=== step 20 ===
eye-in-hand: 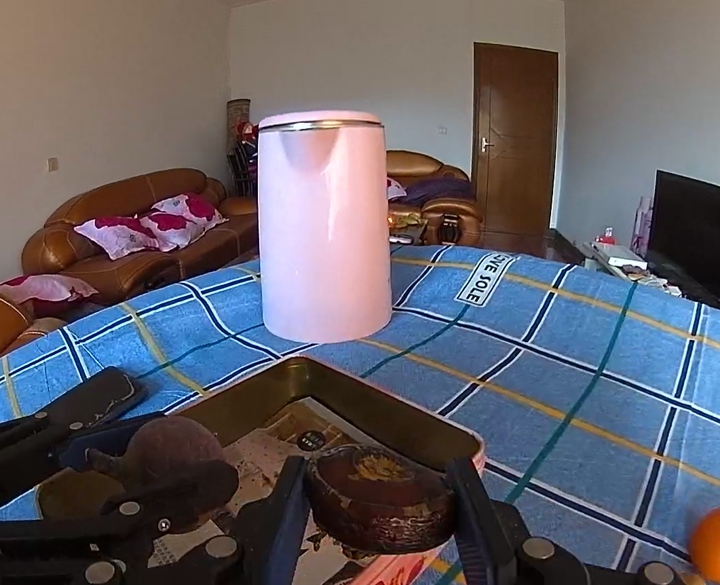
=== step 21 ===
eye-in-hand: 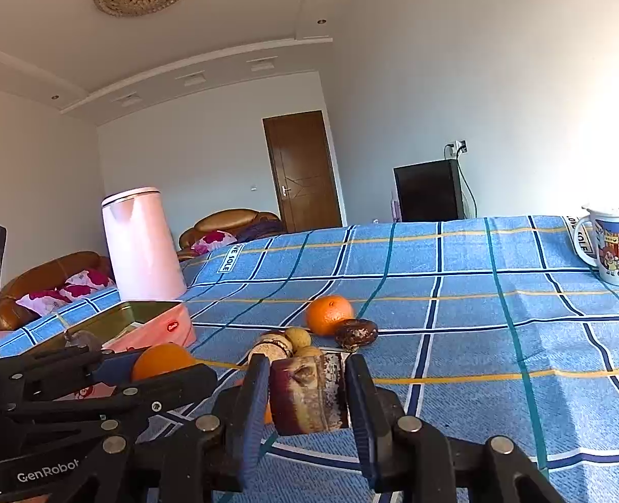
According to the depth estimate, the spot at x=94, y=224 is 12 feet from the camera.
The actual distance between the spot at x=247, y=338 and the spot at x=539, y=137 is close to 5 feet.
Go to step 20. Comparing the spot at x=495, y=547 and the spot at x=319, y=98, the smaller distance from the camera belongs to the spot at x=495, y=547.
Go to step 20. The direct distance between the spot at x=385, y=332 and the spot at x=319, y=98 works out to 14 feet.
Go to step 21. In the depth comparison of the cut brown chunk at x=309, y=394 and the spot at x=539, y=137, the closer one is the cut brown chunk at x=309, y=394.
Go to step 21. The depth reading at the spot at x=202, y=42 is 9 feet.
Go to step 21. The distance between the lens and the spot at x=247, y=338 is 1 foot.
